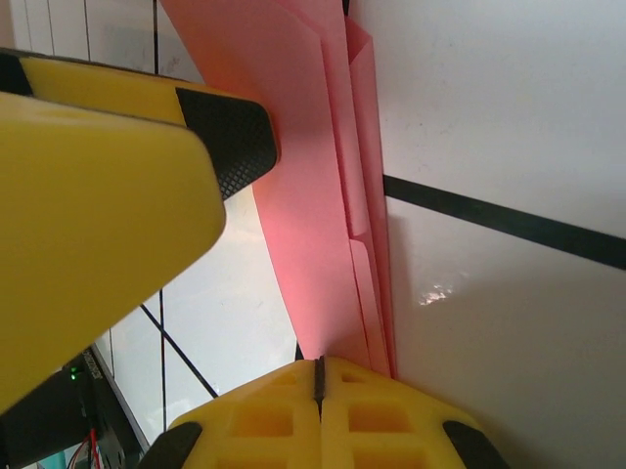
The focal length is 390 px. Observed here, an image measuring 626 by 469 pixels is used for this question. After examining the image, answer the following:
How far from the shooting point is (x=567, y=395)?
57 mm

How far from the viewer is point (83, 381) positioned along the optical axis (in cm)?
31.3

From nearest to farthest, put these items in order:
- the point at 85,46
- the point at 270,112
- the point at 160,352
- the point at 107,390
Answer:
the point at 270,112 → the point at 160,352 → the point at 85,46 → the point at 107,390

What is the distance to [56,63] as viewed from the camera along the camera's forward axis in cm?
8.9

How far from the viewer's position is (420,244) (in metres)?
0.07

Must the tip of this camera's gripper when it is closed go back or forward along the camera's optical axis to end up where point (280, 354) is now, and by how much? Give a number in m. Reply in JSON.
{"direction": "forward", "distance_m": 0.020}

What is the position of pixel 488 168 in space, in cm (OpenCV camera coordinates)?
(2.8, -1.1, 6.0)

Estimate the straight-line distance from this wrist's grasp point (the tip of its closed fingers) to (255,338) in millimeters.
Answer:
36

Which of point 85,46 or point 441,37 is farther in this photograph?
point 85,46

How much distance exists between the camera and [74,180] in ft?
0.13

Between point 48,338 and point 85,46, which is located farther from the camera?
point 85,46

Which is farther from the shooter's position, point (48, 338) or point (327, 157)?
point (327, 157)

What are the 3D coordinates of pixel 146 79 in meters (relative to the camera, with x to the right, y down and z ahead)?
(-0.039, -0.038, 0.091)

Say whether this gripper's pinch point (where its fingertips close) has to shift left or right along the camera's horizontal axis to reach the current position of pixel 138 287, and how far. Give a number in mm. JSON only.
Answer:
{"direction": "left", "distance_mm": 22}

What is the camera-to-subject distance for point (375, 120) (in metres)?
0.07

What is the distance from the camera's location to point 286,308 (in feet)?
0.35

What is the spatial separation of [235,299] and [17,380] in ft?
0.29

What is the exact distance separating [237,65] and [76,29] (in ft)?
0.65

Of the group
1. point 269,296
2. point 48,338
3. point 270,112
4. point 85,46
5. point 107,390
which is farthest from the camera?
point 107,390

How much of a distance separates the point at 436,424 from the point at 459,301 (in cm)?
2.1

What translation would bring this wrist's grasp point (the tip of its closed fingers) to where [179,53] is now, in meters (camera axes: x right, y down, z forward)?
(-0.048, -0.099, 0.040)

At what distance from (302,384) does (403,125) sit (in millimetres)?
53

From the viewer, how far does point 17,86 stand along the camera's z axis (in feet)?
0.29

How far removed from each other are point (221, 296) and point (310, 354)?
5.0 cm

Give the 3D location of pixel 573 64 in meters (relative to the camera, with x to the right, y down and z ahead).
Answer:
(0.034, -0.023, 0.050)

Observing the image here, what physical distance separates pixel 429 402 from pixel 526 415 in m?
0.01

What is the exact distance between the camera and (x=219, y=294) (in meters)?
0.14
